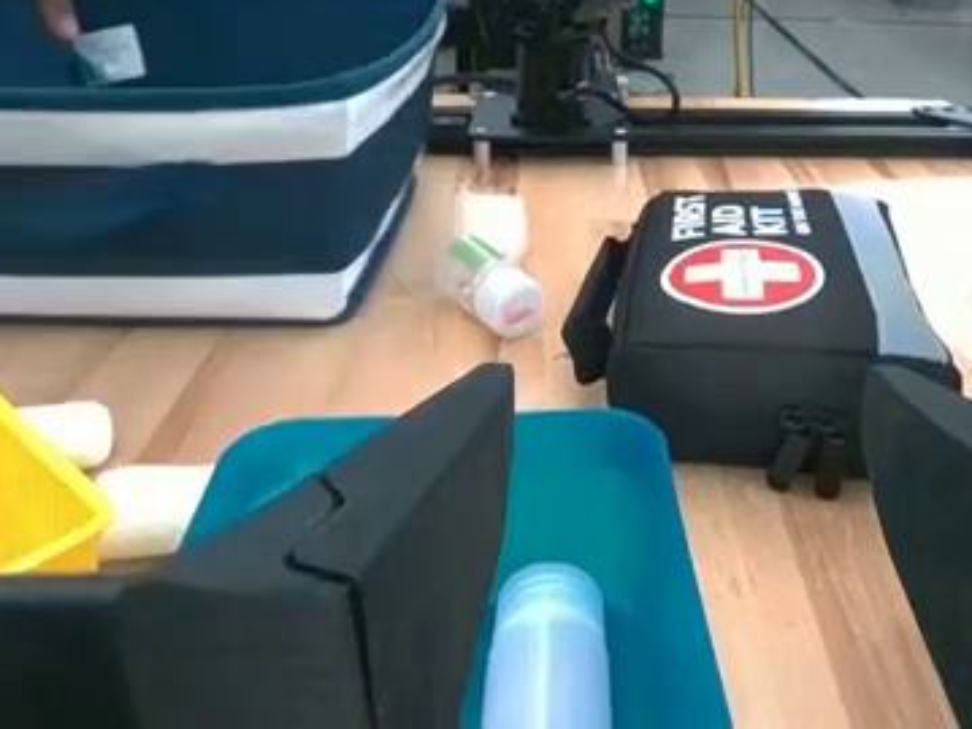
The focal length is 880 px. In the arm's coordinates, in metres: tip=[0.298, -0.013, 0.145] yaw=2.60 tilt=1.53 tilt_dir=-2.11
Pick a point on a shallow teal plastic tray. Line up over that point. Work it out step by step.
Shallow teal plastic tray: at (594, 513)
Going straight down, the gripper lands: below the image
Offset right in the image: about -0.014 m
Offset up in the image: about 0.129 m
Image right, in the arm's axes = (cos(yaw), sin(yaw)) = (cos(2.60), sin(2.60)) = (-0.857, 0.516)
Image up, in the arm's axes = (-sin(yaw), cos(yaw)) = (-0.516, -0.857)
Move = offset right * image right + offset up * image up = -0.014 * (-0.857, 0.516) + 0.129 * (-0.516, -0.857) = (-0.055, -0.118) m
Target = tip + move = (0.298, -0.013) + (-0.055, -0.118) = (0.243, -0.131) m
Distance to move = sqrt((-0.055)^2 + (-0.118)^2) = 0.130 m
Already lined up (within 0.02 m)? 0.130 >= 0.02, so no
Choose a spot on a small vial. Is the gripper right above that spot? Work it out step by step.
Small vial: at (486, 283)
Going straight down, the gripper lands: below the image
Offset right in the image: about -0.072 m
Offset up in the image: about 0.300 m
Image right, in the arm's axes = (cos(yaw), sin(yaw)) = (cos(2.60), sin(2.60)) = (-0.857, 0.516)
Image up, in the arm's axes = (-sin(yaw), cos(yaw)) = (-0.516, -0.857)
Move = offset right * image right + offset up * image up = -0.072 * (-0.857, 0.516) + 0.300 * (-0.516, -0.857) = (-0.093, -0.294) m
Target = tip + move = (0.298, -0.013) + (-0.093, -0.294) = (0.205, -0.307) m
Distance to move = sqrt((-0.093)^2 + (-0.294)^2) = 0.308 m
Lined up (within 0.02 m)? 0.308 >= 0.02, so no
